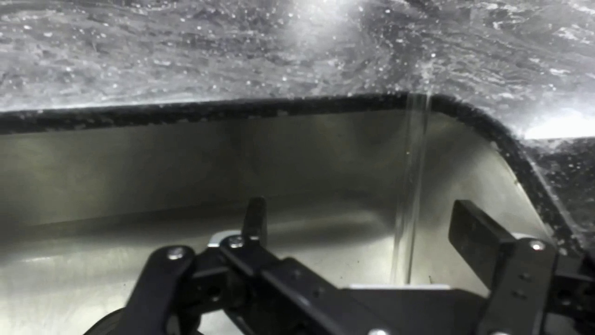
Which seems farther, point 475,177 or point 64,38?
point 475,177

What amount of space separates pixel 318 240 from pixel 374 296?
0.509ft

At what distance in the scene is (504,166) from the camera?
153 mm

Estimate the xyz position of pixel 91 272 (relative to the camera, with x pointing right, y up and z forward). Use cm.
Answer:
(-13.5, -6.8, 22.4)

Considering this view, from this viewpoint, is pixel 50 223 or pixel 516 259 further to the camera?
pixel 50 223

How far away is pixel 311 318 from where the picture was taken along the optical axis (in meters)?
0.078

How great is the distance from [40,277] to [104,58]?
0.166m

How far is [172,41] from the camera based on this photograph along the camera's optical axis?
146mm

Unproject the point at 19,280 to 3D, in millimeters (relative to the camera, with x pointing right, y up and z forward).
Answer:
(-176, -71, 217)

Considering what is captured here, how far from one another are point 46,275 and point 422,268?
24.2 cm

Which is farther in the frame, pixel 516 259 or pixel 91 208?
pixel 91 208

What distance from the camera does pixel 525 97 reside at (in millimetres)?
164

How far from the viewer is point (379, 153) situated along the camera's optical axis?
0.186 metres

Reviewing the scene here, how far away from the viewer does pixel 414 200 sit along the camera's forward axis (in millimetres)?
200

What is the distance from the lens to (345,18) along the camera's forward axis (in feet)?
0.568

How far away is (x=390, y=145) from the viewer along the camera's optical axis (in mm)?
178

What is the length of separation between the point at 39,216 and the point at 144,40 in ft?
0.403
